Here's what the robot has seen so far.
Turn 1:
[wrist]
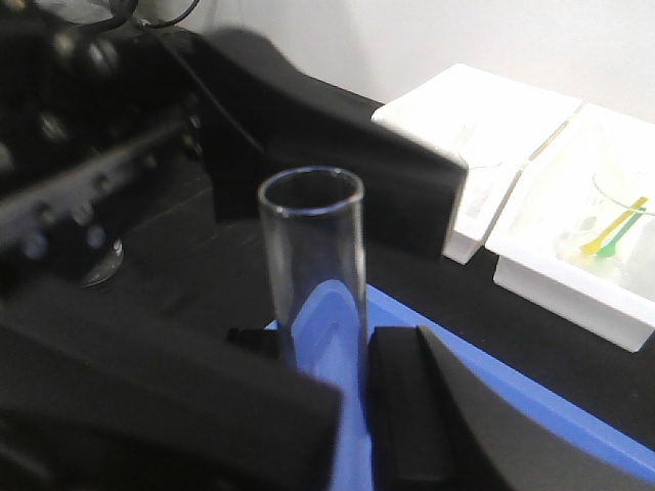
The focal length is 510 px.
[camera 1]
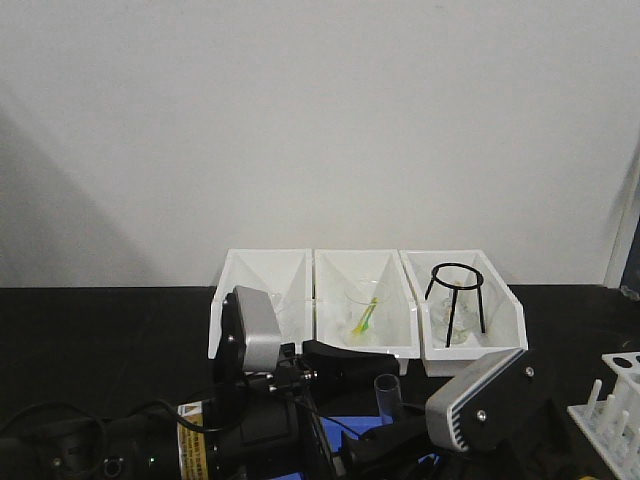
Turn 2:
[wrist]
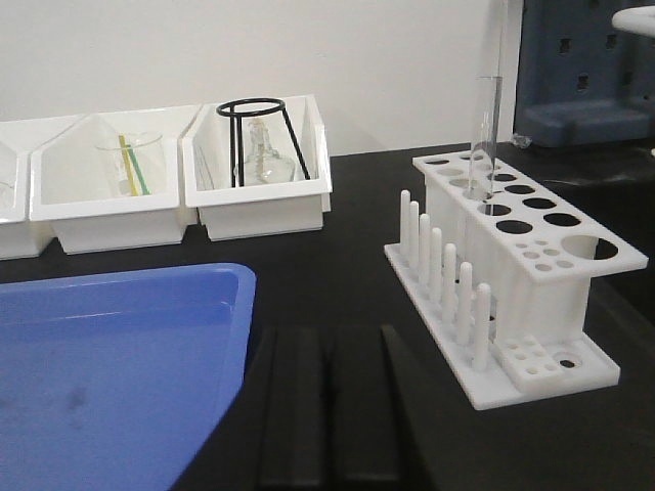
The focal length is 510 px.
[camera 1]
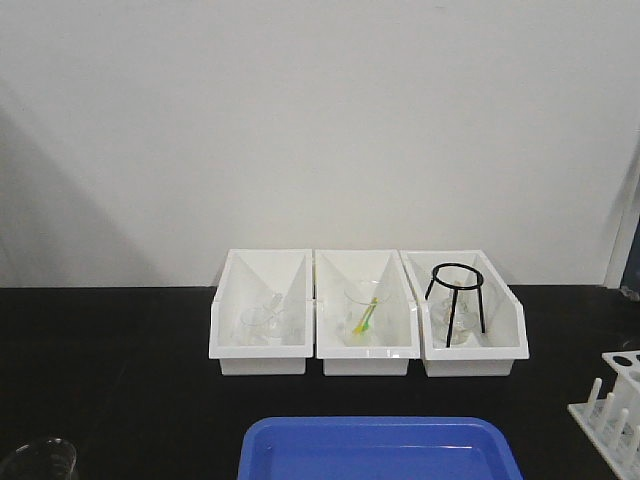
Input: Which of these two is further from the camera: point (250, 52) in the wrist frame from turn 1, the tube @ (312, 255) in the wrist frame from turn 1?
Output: point (250, 52) in the wrist frame from turn 1
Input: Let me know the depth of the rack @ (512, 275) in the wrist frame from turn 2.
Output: 33.5 centimetres
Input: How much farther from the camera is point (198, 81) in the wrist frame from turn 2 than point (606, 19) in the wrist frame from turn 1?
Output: 19.6 centimetres
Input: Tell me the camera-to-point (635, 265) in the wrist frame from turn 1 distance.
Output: 46.7 centimetres
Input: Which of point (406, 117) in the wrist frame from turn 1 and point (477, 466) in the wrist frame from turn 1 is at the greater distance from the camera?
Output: point (406, 117) in the wrist frame from turn 1
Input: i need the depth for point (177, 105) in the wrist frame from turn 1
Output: 12.2 centimetres
